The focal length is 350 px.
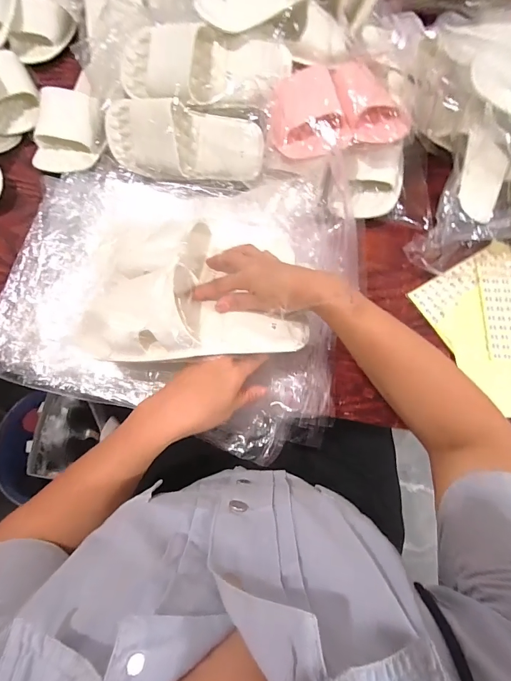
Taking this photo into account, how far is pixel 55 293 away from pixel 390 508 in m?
0.59

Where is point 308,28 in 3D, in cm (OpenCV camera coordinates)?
(7.8, -45.9, 51.6)

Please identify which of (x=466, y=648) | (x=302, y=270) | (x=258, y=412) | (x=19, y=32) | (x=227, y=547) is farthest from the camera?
(x=19, y=32)

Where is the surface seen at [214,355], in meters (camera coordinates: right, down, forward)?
(-0.046, 0.017, 0.394)

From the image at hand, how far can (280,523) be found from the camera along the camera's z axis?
0.27m

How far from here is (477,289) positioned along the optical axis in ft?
1.66

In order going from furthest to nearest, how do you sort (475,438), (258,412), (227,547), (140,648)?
(258,412) → (475,438) → (227,547) → (140,648)

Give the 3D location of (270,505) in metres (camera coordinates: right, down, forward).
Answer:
(0.013, 0.139, 0.295)

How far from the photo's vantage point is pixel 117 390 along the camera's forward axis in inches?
17.73

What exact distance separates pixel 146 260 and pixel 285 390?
253 millimetres

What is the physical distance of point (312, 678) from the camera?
139 millimetres

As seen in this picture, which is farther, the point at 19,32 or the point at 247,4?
the point at 19,32

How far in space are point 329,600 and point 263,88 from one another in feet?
1.85

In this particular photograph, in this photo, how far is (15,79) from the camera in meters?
0.58

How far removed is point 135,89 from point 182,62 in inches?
3.16

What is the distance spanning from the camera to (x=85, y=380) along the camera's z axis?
45.4cm

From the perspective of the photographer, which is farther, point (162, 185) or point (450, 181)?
point (162, 185)

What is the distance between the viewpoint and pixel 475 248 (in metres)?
0.53

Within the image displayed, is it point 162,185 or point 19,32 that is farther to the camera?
point 19,32

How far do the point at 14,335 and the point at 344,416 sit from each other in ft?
1.48

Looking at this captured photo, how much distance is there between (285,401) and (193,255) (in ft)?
0.79

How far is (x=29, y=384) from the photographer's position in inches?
17.58

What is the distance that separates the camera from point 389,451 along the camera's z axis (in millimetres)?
590
